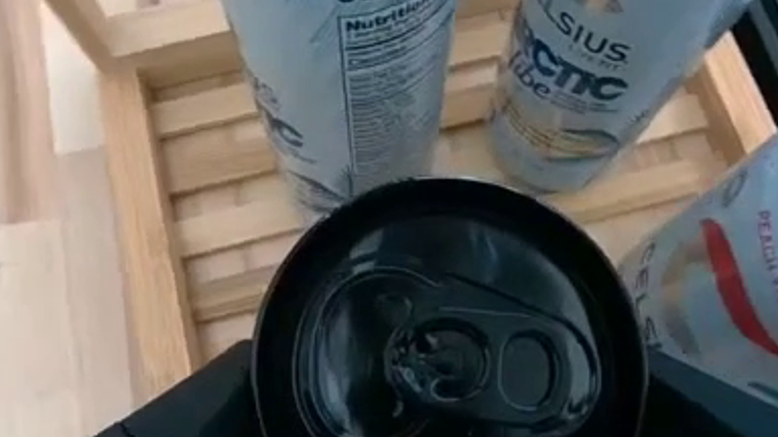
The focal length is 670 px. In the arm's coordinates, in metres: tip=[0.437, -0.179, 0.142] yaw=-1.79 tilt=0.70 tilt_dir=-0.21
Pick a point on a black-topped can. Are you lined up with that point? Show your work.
Black-topped can: at (451, 372)
Going straight down, the gripper lands at: (448, 365)
Error right in the image ~ -0.001 m
Error up in the image ~ -0.003 m
Image right, in the arm's axes = (cos(yaw), sin(yaw)) = (cos(-1.79), sin(-1.79)) = (-0.217, -0.976)
Image up, in the arm's axes = (-sin(yaw), cos(yaw)) = (0.976, -0.217)
Move = error right * image right + error up * image up = -0.001 * (-0.217, -0.976) + (-0.003) * (0.976, -0.217) = (-0.003, 0.002) m
Goal = tip + move = (0.437, -0.179) + (-0.003, 0.002) = (0.434, -0.177) m
Length of the move = sqrt((-0.003)**2 + 0.002**2) = 0.004 m
Lined up (within 0.02 m)? 0.004 < 0.02, so yes
